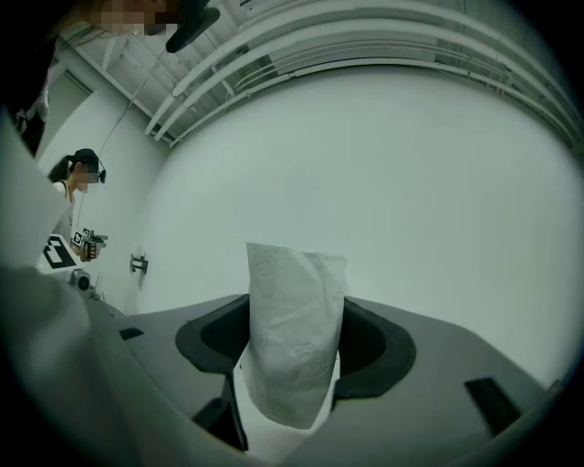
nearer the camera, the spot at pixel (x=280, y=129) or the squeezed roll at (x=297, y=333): The squeezed roll at (x=297, y=333)
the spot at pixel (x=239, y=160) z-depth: 55.7 centimeters
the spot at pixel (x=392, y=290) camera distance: 23.1 centimeters
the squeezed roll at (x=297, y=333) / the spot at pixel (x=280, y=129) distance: 68.9 centimeters
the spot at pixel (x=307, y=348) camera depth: 6.3 centimeters
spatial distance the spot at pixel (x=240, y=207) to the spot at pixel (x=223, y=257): 17.6 centimeters
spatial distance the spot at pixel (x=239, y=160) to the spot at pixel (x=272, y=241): 43.1 centimeters
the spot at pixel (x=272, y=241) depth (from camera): 36.7 centimeters
